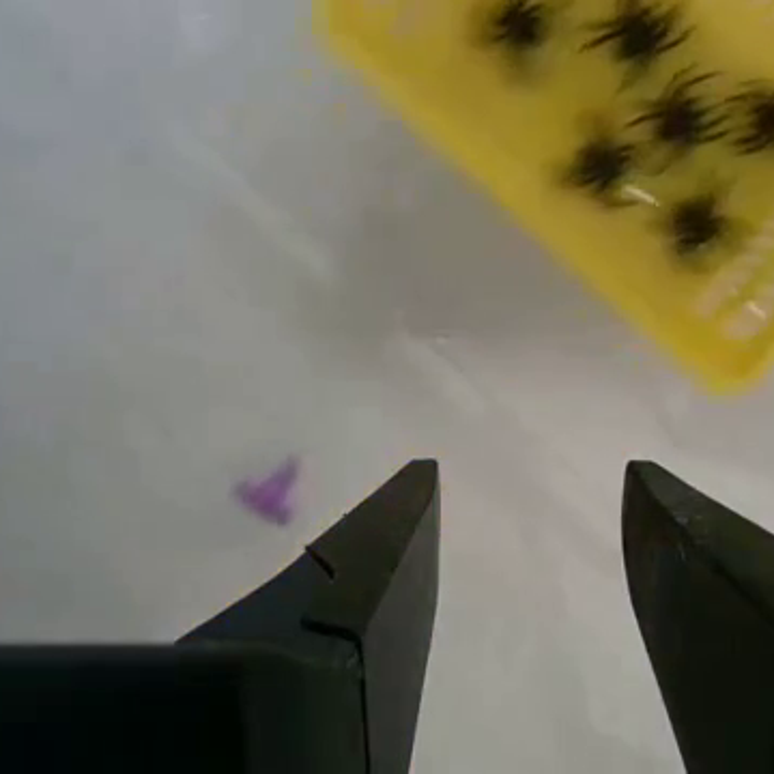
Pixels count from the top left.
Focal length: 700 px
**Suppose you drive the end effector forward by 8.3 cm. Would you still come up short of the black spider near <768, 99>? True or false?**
True

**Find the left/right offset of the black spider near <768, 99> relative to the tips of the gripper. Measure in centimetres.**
Right 8.3 cm

